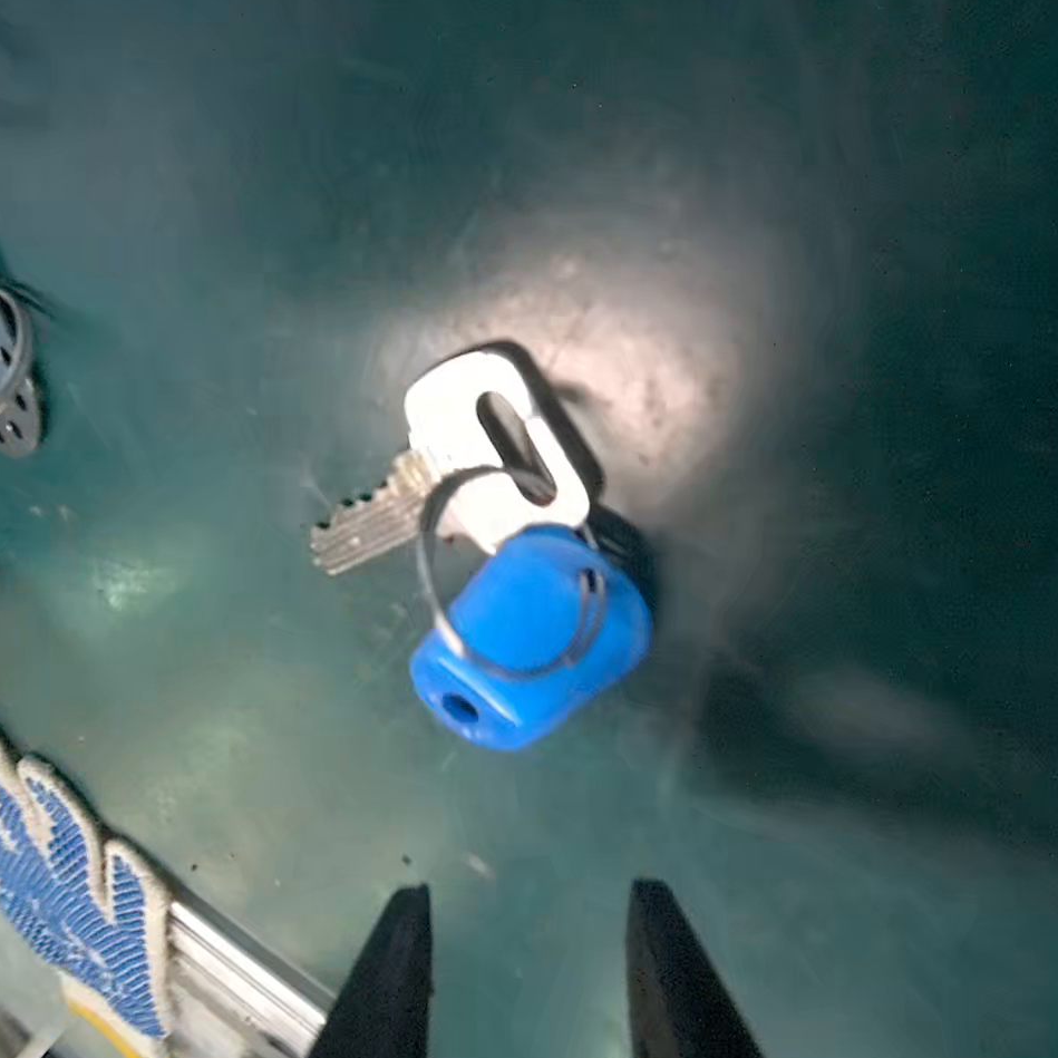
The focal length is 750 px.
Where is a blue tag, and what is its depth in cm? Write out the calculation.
Pixel: (525, 611)
Edge pixels: (448, 727), (611, 564)
Size in the image = √((611 − 448)² + (727 − 564)²) = 231 px
True size ≈ 2.9 cm
Distance = focal length × true size ÷ size in the image = 750 × 2.9 ÷ 231 = 9.4 cm
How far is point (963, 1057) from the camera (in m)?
0.105
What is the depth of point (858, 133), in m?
0.060
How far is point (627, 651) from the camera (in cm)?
9.2
